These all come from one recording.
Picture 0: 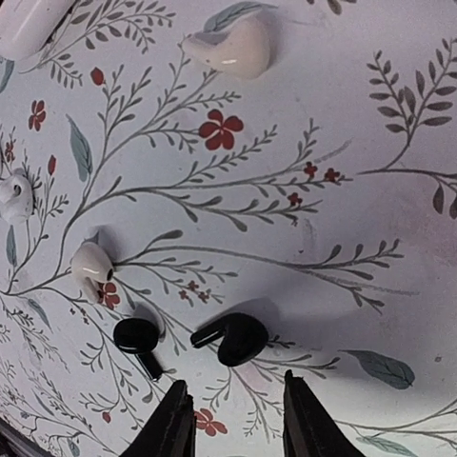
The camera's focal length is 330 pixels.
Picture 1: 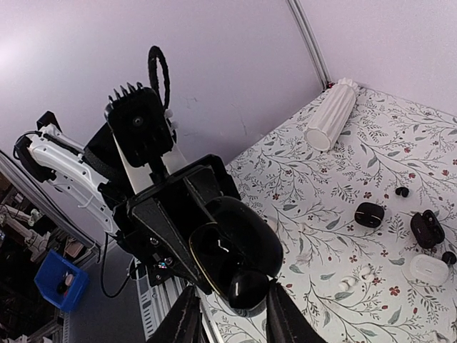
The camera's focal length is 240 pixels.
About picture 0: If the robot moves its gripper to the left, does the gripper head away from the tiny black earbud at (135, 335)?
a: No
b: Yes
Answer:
a
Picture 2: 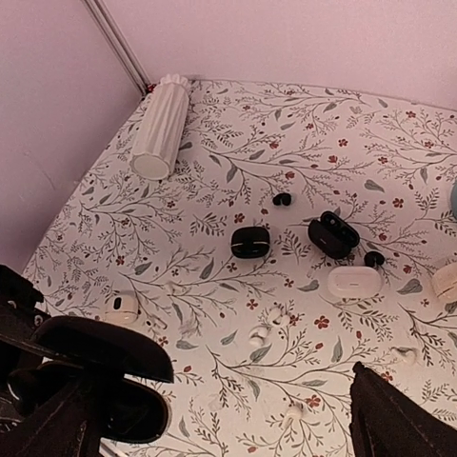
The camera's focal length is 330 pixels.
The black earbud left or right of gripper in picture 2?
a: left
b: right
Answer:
b
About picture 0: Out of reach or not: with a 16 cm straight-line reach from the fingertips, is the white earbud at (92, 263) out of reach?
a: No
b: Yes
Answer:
a
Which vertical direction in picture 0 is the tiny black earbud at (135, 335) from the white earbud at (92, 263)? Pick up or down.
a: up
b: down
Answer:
b
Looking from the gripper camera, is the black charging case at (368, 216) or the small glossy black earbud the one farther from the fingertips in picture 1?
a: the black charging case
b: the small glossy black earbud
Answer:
b
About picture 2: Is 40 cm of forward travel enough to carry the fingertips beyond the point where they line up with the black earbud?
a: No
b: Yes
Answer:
b
